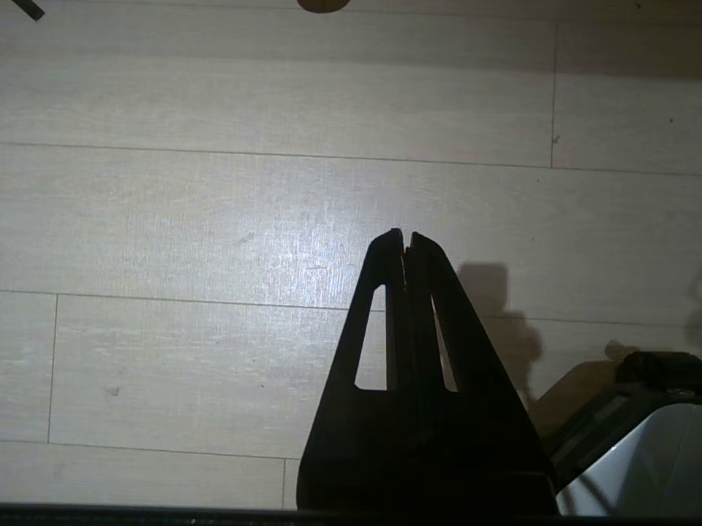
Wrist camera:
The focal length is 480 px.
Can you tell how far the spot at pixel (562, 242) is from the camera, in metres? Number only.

0.617

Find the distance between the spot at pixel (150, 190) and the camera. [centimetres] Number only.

64.6

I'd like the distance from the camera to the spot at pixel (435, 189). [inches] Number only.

24.7

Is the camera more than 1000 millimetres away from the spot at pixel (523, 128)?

no

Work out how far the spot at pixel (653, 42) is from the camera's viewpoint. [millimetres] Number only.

618

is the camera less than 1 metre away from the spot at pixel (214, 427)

yes

